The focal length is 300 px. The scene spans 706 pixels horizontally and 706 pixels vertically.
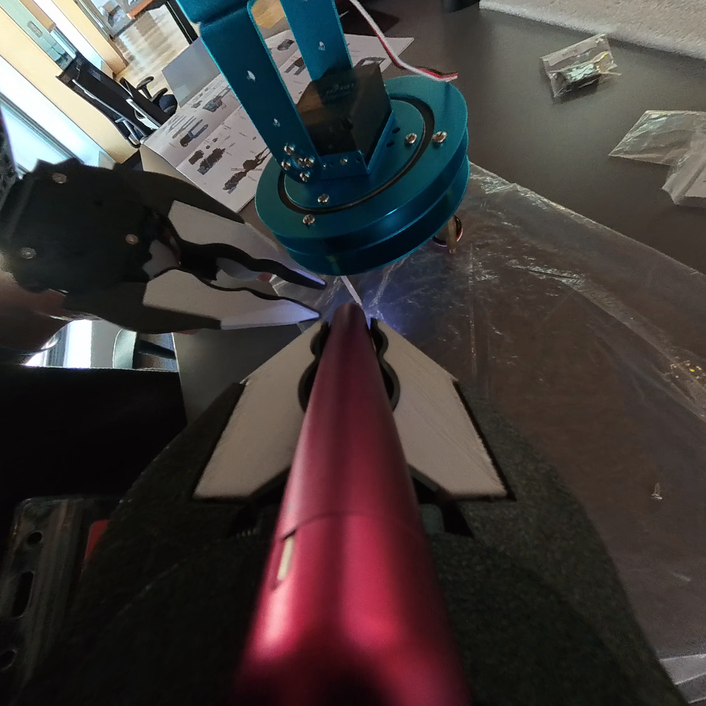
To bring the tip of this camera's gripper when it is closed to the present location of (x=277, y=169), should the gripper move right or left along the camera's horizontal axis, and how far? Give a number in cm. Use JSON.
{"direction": "left", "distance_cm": 4.5}

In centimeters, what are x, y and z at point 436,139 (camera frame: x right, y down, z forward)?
(3.9, -9.8, 13.7)

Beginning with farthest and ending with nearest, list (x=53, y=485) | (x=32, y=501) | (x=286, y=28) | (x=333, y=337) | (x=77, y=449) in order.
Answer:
(x=286, y=28) > (x=77, y=449) > (x=53, y=485) > (x=32, y=501) > (x=333, y=337)

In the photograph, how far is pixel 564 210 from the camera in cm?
18.1

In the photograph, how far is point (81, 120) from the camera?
339.0 cm

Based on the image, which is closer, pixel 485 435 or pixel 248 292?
pixel 485 435

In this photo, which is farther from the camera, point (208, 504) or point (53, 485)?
point (53, 485)

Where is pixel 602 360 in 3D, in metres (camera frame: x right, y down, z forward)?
(0.120, 0.003, 0.142)

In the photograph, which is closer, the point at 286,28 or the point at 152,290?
the point at 152,290

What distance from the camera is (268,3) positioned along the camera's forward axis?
4.461m

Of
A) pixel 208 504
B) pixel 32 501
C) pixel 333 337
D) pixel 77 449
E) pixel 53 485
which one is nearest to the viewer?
pixel 208 504

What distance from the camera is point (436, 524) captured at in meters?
0.057

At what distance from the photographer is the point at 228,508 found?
61 mm

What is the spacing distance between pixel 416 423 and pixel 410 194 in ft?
0.338

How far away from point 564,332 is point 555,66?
0.231m

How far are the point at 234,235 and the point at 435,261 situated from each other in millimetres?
132

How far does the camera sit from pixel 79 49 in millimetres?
4551

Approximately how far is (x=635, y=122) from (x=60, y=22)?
24.213ft

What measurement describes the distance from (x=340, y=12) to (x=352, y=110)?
0.498 m

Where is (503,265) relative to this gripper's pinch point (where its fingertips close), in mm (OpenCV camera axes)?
(93, -38, 30)

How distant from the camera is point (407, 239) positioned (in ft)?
0.485

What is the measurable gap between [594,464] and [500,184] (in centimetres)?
18.2

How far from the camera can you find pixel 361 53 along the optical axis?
1.207 ft

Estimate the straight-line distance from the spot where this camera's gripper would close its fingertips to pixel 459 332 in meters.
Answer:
0.068

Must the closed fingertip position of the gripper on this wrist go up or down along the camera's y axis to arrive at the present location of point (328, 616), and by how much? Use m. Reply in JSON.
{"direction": "down", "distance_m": 0.051}

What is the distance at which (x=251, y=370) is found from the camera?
0.740ft

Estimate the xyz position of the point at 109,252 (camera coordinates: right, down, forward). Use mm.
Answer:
(-129, -54, 157)
